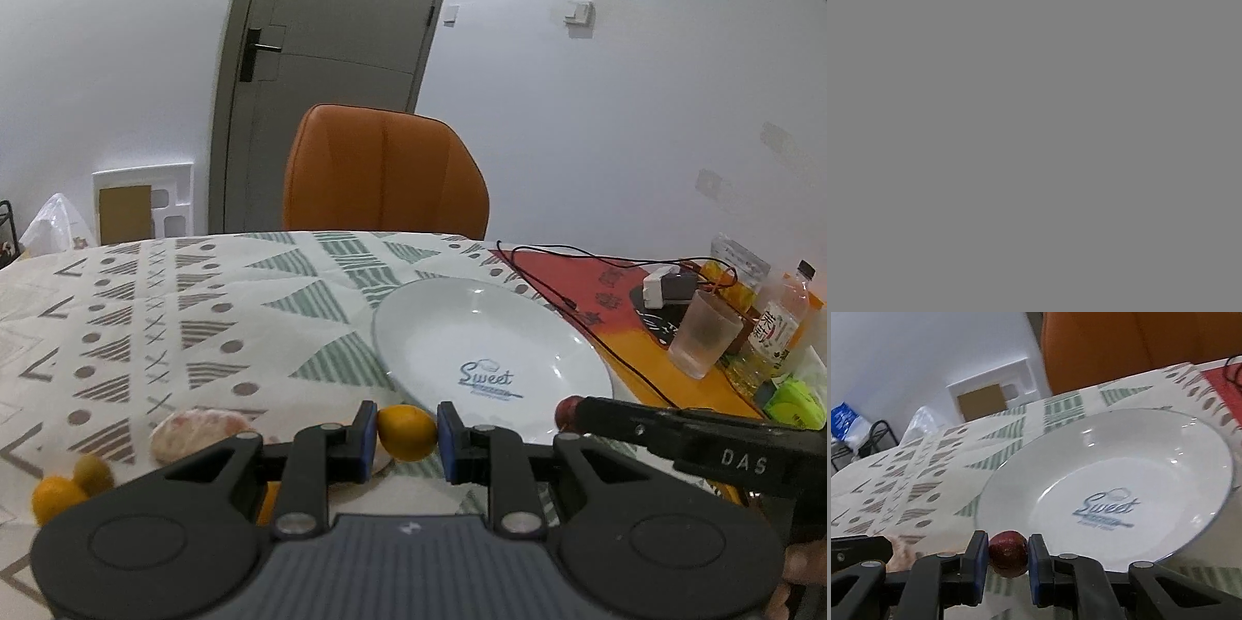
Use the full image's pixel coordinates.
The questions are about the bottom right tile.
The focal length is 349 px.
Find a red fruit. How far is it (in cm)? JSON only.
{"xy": [1009, 553], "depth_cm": 12.9}
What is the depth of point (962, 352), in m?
1.733
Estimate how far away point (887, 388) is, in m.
1.896
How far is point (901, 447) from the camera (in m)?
0.620
